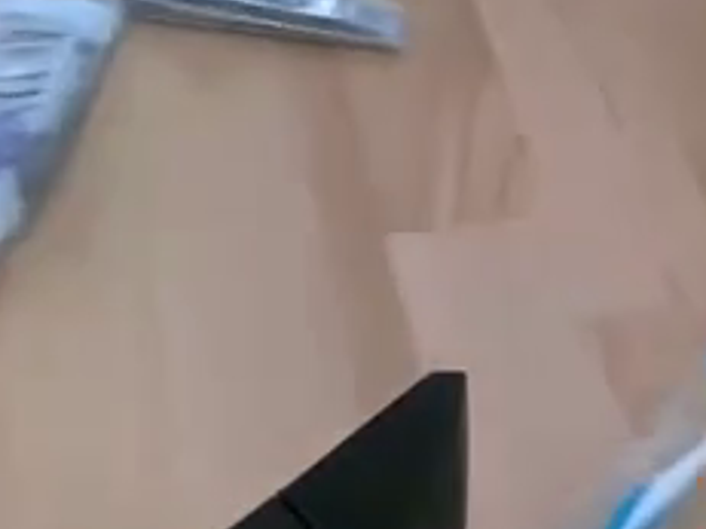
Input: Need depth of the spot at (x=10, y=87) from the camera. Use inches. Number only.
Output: 10.9
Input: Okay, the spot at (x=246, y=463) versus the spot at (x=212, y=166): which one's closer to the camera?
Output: spot at (x=246, y=463)
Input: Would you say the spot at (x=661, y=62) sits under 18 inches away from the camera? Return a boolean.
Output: True
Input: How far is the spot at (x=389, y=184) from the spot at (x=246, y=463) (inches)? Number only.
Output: 3.3
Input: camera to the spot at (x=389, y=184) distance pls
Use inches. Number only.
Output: 10.6
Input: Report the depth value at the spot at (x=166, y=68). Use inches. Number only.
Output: 11.4
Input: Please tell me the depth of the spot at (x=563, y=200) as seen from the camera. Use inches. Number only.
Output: 10.5
